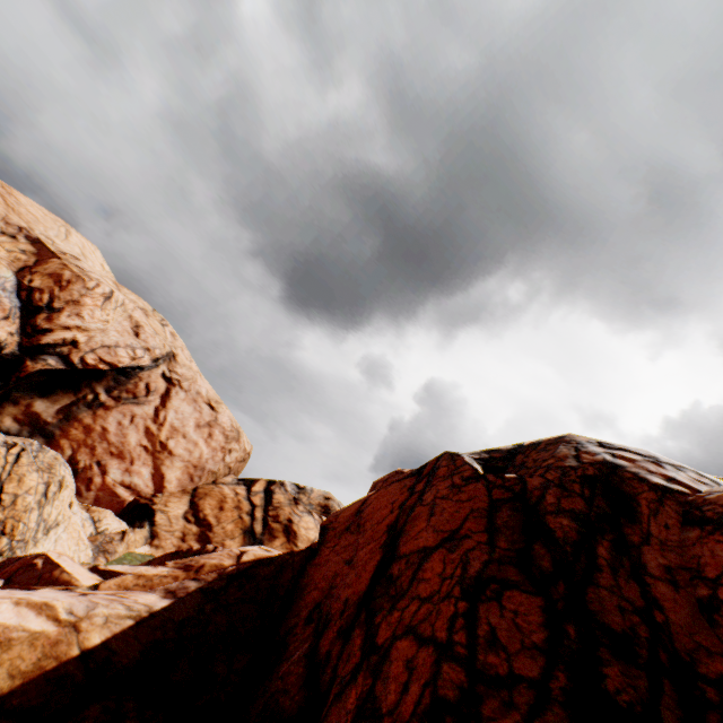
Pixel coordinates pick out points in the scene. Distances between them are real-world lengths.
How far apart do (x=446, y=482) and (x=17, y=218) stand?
151 ft

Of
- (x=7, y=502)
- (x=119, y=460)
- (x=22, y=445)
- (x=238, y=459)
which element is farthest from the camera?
(x=238, y=459)

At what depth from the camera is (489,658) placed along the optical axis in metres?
6.20

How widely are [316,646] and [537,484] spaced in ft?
23.4

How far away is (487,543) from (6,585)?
16842mm

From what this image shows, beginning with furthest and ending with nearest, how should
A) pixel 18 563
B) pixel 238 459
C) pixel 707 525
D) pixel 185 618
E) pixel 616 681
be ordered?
pixel 238 459 > pixel 18 563 > pixel 185 618 > pixel 707 525 > pixel 616 681

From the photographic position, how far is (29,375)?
2961cm

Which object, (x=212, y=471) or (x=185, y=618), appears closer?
(x=185, y=618)

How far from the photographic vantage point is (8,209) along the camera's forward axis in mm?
34844

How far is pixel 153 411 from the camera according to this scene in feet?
118

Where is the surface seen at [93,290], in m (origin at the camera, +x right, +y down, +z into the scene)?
(-24.07, -6.34, 32.44)

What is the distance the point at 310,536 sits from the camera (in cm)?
3559

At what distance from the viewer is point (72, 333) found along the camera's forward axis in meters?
30.5

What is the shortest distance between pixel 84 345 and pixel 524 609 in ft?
122

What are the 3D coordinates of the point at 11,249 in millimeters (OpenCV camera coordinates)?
(-30270, -9731, 31297)

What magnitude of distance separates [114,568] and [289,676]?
1111 cm

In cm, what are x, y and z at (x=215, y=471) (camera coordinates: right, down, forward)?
(-1599, 1204, 3950)

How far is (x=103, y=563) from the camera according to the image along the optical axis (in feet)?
78.9

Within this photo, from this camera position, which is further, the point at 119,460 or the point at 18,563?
the point at 119,460

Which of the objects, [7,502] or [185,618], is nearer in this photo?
[185,618]

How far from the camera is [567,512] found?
28.2 feet

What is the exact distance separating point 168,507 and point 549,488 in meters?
34.5

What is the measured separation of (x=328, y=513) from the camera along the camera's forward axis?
41.9 m
